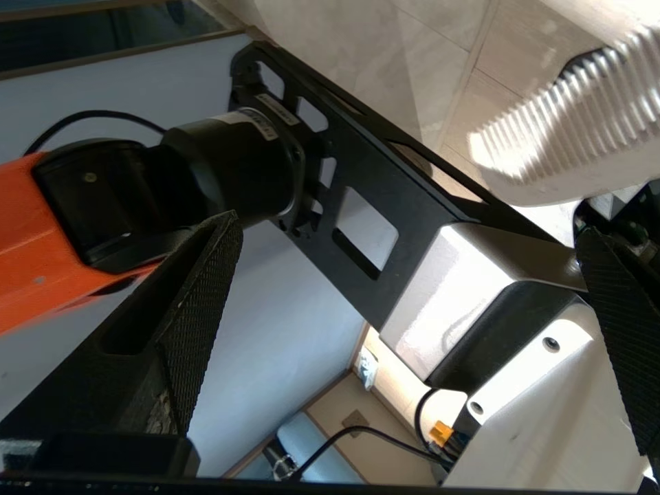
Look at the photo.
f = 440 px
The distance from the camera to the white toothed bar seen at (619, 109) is 8.2 cm.
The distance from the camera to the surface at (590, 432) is 17.9 cm.
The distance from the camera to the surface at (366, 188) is 30.6 cm.
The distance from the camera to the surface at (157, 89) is 111.3 cm.
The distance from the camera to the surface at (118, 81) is 110.3 cm.
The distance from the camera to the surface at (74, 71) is 109.0 cm.
